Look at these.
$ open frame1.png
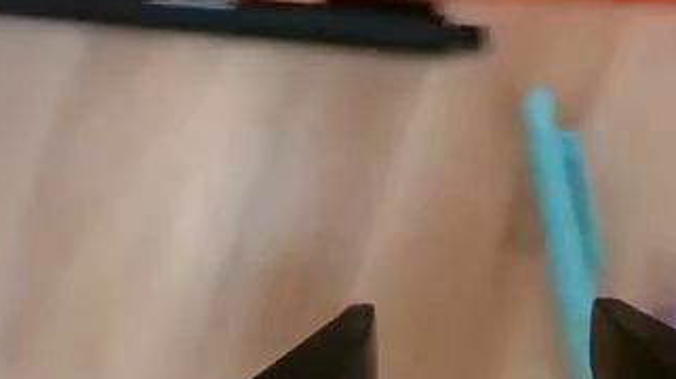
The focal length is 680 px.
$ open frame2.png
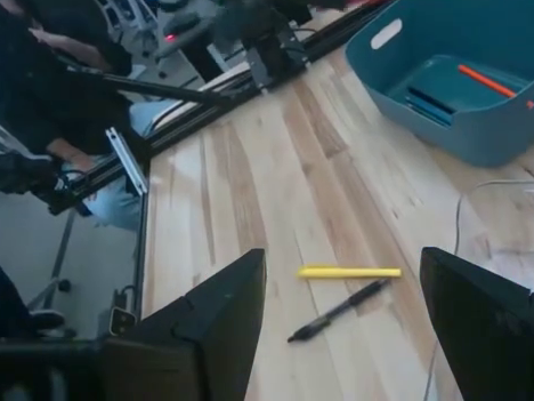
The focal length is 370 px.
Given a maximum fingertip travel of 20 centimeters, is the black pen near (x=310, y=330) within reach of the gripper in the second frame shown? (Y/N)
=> N
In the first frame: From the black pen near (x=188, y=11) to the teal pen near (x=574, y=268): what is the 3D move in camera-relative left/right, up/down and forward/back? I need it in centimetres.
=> right by 9.8 centimeters, down by 6.5 centimeters, forward by 0.3 centimeters
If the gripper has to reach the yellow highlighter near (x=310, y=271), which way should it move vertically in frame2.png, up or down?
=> down
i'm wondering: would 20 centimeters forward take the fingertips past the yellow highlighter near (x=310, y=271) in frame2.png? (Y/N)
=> N
